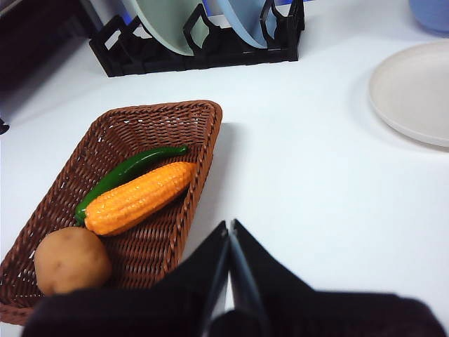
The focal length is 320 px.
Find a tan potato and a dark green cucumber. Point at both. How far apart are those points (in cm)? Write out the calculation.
Tan potato: at (71, 259), depth: about 30.6 cm
Dark green cucumber: at (123, 175), depth: about 40.7 cm
Gap in the image plane: about 8.0 cm
Depth gap = 40.7 - 30.6 = 10.1 cm
Straight-line distance = sqrt(gap in the image plane^2 + depth gap^2) = sqrt(8.0^2 + 10.1^2) = 12.9 cm
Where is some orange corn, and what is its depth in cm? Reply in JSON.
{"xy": [141, 199], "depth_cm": 35.1}
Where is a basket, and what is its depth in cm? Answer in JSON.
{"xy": [200, 116], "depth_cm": 43.0}
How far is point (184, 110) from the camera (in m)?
0.43
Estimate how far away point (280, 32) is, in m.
0.58
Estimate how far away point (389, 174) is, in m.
0.36
